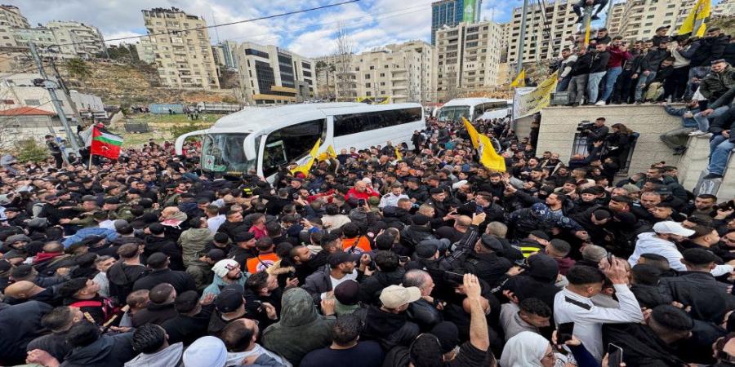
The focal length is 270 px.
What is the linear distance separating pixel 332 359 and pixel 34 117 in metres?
40.9

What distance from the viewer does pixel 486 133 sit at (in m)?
16.3

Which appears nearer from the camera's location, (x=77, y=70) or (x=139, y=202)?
(x=139, y=202)

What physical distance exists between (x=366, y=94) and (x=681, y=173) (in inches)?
2727

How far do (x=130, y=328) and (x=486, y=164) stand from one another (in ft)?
22.8

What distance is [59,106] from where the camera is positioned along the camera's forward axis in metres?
12.8

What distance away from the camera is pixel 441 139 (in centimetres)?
1591

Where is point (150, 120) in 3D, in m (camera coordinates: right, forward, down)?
(-30.88, 38.94, -9.01)

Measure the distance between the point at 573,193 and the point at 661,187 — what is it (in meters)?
1.41

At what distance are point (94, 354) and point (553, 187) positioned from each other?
640 centimetres

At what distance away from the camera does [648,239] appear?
3.05m

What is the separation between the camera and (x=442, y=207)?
4969 mm

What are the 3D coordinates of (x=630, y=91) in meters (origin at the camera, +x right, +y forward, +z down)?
(7.51, 7.80, -2.62)

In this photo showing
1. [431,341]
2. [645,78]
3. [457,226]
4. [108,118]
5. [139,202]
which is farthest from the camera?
[108,118]

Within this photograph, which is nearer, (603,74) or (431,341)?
(431,341)

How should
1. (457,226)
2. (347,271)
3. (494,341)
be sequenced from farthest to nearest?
(457,226) → (347,271) → (494,341)

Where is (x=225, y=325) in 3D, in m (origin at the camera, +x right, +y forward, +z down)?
(-1.12, 2.17, 1.13)

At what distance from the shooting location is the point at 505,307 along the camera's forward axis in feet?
7.95

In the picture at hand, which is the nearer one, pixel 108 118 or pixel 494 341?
pixel 494 341

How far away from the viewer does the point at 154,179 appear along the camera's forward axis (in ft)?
29.4

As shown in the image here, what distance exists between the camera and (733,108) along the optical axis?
5.23 m

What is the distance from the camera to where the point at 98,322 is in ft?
8.68

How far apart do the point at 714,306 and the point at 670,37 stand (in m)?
10.1
